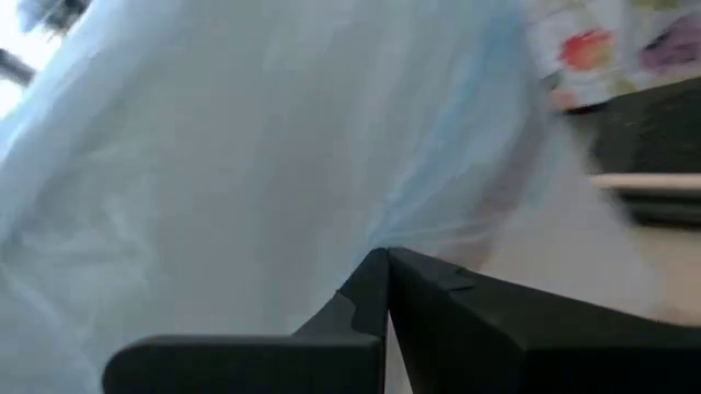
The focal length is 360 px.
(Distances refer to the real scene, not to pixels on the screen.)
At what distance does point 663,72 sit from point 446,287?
1.261 meters

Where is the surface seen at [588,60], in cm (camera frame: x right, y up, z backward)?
(70.9, 41.4, -104.9)

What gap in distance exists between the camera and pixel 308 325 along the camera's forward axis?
63 millimetres

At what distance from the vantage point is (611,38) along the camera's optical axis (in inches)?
37.62

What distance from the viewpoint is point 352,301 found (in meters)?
0.070

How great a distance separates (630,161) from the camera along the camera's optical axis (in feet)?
1.772

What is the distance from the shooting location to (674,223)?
0.230 m

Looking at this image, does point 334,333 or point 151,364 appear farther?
point 334,333

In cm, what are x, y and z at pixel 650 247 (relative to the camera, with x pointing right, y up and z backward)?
(19.8, -3.3, -23.3)

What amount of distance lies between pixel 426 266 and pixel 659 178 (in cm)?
25.9

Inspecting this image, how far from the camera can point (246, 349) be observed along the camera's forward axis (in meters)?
0.036

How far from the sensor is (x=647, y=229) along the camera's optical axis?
24.1 cm

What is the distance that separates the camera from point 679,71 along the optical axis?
3.043ft

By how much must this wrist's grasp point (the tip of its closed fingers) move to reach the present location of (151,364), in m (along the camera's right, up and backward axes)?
(-0.031, 0.001, 0.073)

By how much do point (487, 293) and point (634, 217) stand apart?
255 mm

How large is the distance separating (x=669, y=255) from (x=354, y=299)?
0.824ft

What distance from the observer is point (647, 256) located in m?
0.231

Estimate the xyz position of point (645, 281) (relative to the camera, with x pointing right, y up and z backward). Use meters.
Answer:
(0.174, -0.049, -0.207)

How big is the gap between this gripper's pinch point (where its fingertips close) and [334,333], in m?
0.052
